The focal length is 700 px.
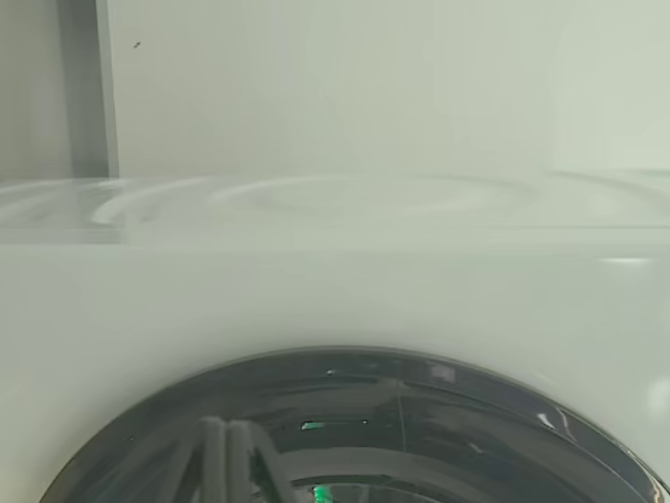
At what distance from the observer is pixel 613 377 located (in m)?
0.38

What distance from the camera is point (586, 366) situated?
1.226 ft

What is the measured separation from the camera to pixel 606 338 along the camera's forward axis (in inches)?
14.60

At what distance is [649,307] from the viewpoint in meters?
0.37

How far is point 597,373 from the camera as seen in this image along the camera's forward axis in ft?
1.23
